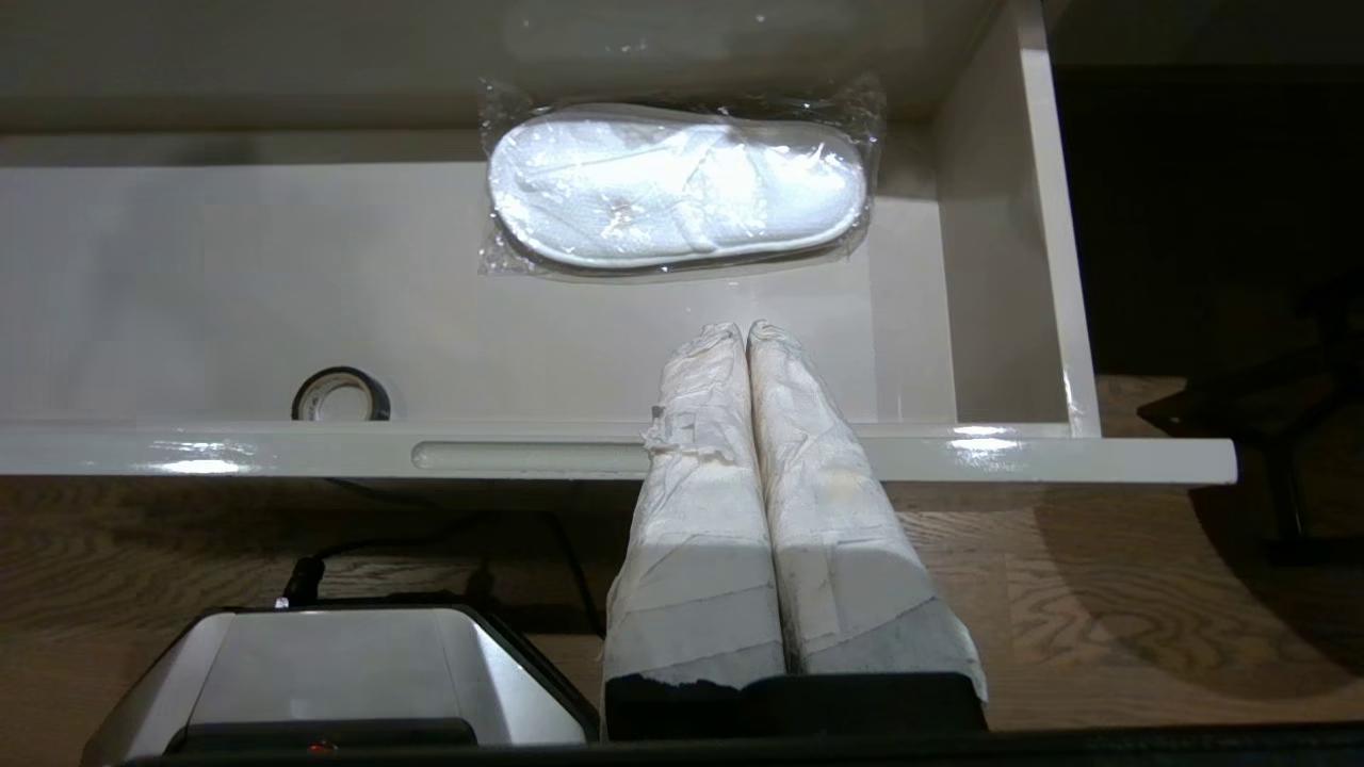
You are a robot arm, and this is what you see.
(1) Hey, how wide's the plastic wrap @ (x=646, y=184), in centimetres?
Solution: 13.4 centimetres
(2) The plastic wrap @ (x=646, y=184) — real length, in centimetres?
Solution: 28.4 centimetres
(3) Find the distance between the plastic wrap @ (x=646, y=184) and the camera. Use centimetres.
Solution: 50.0 centimetres
